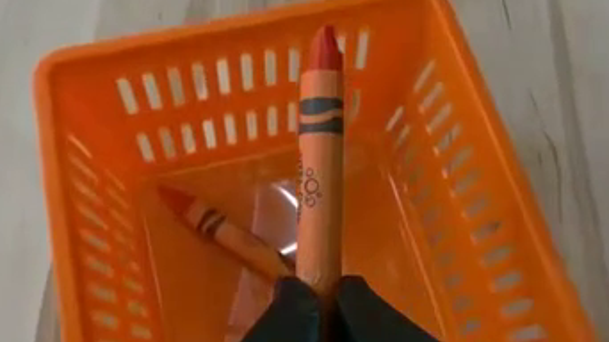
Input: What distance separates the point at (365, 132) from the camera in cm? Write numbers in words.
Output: twenty-one centimetres
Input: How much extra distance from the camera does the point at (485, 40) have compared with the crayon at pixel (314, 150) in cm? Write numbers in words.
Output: thirteen centimetres
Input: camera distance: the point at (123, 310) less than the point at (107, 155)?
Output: yes
